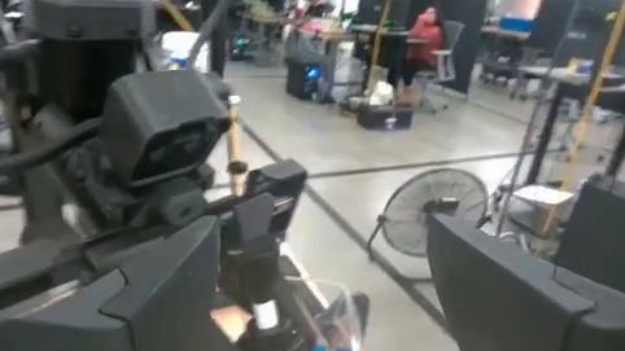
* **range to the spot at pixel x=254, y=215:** 22 centimeters.
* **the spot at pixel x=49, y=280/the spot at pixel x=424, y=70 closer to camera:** The spot at pixel x=49, y=280.
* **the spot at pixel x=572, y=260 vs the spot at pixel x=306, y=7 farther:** The spot at pixel x=306, y=7.
